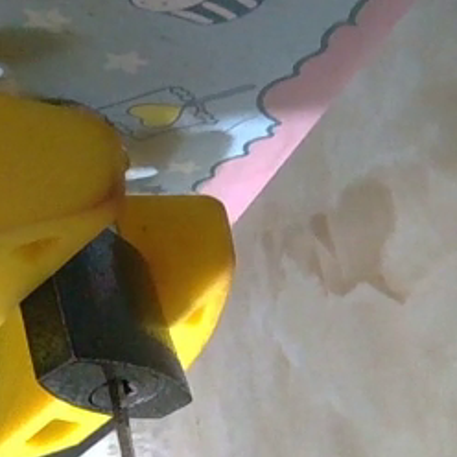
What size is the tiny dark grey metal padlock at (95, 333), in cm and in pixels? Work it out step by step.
Actual size ≈ 2.6 cm
Endpoints: (69, 262), (126, 417)
Size in the image = √((126 − 69)² + (417 − 262)²) = 165 px
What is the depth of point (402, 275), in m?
0.151
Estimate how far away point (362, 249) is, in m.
0.166
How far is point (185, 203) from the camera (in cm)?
12.7
